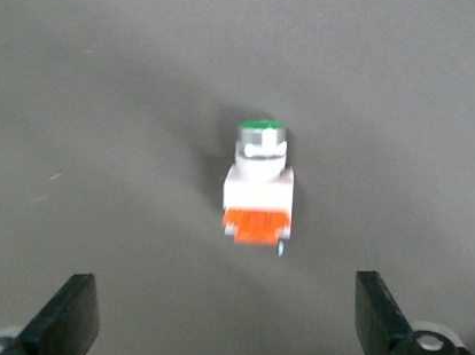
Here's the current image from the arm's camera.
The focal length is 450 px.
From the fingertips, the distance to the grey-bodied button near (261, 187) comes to 8.2cm.
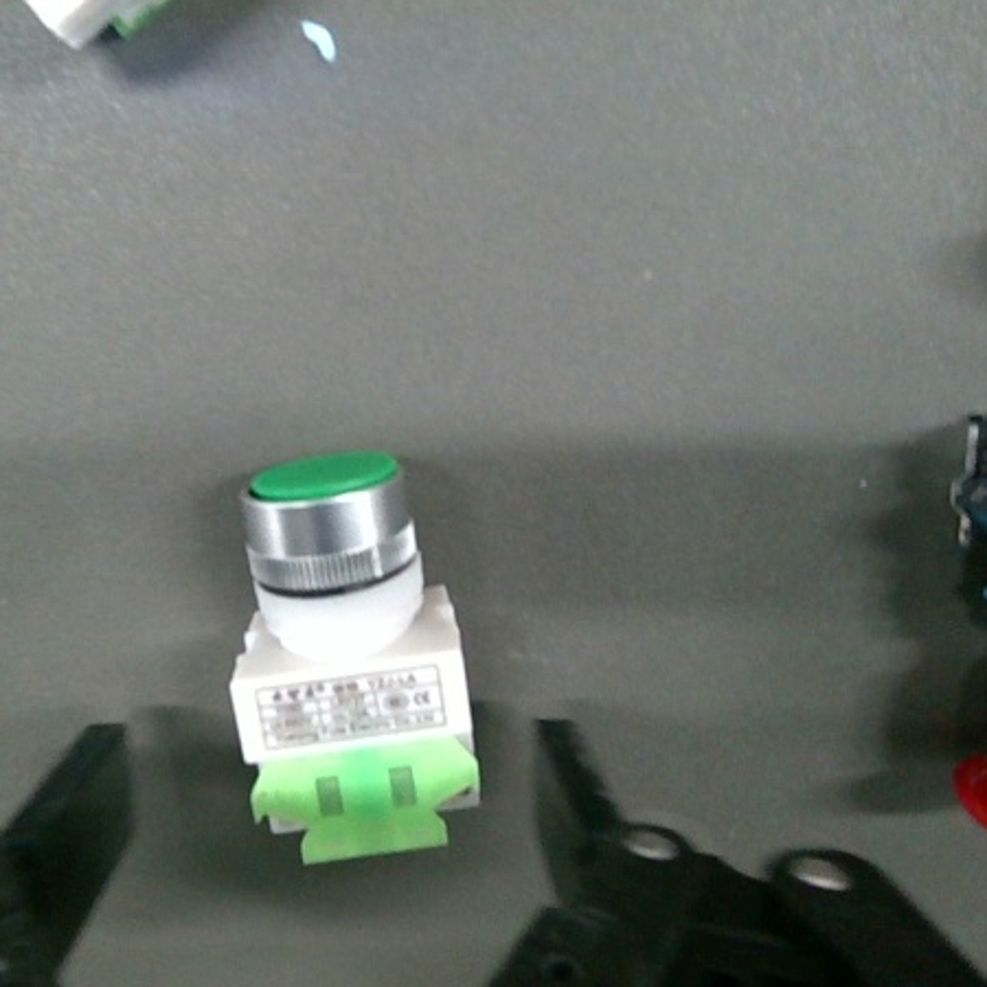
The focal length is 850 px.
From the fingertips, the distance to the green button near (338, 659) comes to 4.5cm.
